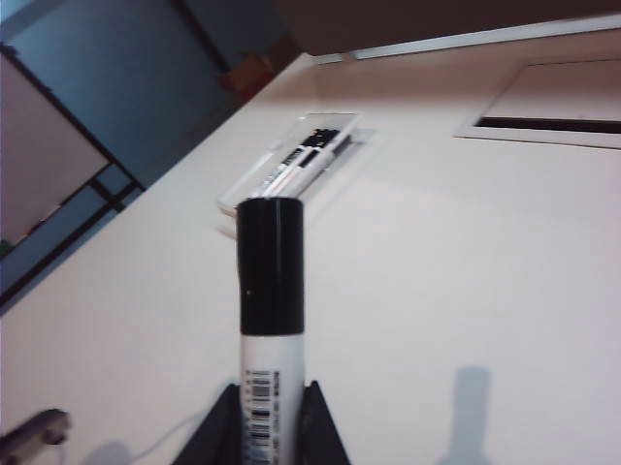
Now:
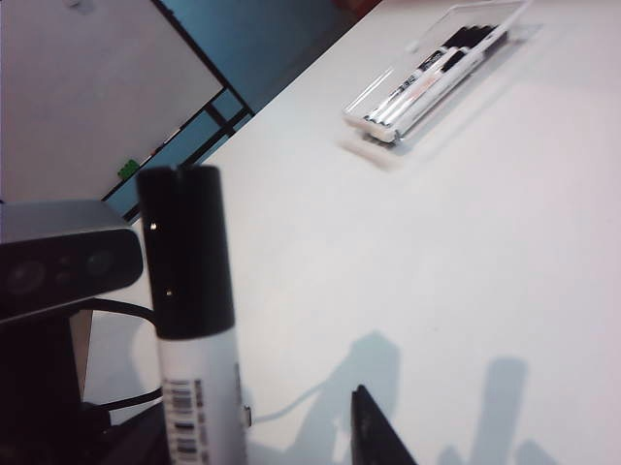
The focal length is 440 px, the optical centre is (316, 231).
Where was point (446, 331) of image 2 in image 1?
hidden
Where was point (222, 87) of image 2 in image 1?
[108, 162]
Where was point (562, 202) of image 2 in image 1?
[388, 280]
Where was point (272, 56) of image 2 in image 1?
[161, 131]
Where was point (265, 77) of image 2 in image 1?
[155, 151]
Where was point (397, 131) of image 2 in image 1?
hidden
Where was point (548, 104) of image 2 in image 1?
[380, 197]
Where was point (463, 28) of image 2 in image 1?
[317, 130]
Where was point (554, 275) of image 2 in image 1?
[382, 343]
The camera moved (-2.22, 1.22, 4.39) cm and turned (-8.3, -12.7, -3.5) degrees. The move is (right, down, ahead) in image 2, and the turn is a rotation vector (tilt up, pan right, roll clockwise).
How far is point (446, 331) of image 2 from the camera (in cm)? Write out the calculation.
In image 1: hidden, so can't triangulate
Estimated depth ≈ 24.3 cm
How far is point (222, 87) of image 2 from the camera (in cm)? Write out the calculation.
In image 1: (108, 162)
Lens distortion: small
Corrected for the turn = (108, 162) rotated by (8.3, 12.7, 3.5) degrees = (219, 93)
Parallax in y = 93 - 87 = 6 px, too small to triangulate
Estimated depth ≈ 182.4 cm
